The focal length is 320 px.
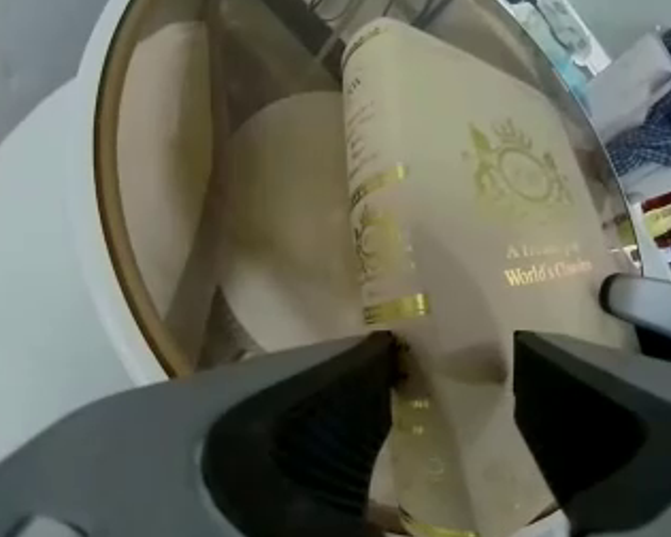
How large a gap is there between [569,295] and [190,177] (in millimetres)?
265

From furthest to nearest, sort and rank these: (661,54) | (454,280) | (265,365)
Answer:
(661,54), (454,280), (265,365)

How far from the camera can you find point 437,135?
4.48 inches

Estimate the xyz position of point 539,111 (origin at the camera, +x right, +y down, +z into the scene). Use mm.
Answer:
(109, -85, 137)

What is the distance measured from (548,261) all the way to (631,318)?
6.6cm

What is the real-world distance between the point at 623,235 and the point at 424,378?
46.0cm

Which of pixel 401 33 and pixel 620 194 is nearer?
pixel 401 33

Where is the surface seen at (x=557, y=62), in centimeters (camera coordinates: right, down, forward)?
(43.2, -41.6, 45.5)

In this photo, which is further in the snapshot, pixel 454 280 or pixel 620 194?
pixel 620 194

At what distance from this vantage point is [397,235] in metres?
0.111

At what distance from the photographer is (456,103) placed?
11.8 cm

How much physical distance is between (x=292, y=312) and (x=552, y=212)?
31.5cm

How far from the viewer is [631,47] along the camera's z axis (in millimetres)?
343

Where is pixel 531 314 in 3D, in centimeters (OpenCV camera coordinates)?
(7.5, 2.2, 11.4)

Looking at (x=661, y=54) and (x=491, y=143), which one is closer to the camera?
(x=491, y=143)

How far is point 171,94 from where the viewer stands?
21.9cm

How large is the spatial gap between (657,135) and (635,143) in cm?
4.7

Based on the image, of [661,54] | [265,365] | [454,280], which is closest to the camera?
[265,365]

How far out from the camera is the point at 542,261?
11.9cm

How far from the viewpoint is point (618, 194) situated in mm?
359

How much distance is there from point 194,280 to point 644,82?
0.777 metres

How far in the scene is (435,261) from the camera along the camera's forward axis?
0.360 feet

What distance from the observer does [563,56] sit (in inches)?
17.46
